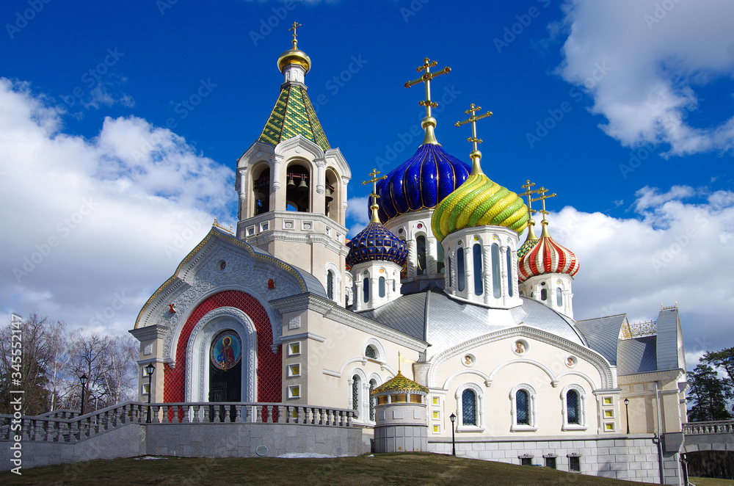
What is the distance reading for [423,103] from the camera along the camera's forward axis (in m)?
33.2

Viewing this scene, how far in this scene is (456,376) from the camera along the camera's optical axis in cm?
2319

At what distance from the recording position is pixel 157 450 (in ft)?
50.3

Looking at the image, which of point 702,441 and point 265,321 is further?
point 702,441

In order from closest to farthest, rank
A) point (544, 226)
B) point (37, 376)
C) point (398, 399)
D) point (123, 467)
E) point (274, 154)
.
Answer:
point (123, 467)
point (398, 399)
point (274, 154)
point (37, 376)
point (544, 226)

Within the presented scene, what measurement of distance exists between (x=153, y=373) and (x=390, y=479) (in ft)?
35.8

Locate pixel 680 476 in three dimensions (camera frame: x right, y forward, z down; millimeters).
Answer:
(10233, 22969, 7618)

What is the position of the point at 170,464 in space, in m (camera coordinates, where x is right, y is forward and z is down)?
(-3.74, 13.39, 4.22)

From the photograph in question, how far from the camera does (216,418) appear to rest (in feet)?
49.9

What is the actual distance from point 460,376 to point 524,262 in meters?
11.7

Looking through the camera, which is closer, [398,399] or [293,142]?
[398,399]

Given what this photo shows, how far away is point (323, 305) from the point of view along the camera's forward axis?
1884 centimetres

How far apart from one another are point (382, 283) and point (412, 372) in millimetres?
5082

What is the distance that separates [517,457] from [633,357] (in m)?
6.43

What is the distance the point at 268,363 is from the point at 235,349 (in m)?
1.63

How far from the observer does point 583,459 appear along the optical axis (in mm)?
23062

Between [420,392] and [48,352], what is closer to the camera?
[420,392]

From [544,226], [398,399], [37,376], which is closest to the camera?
[398,399]

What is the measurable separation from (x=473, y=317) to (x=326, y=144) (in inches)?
321

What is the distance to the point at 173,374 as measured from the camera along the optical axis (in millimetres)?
21203

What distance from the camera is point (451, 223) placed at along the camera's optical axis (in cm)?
2772

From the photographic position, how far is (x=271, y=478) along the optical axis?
473 inches

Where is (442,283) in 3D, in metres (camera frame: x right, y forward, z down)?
(3.15, 29.44, 1.71)
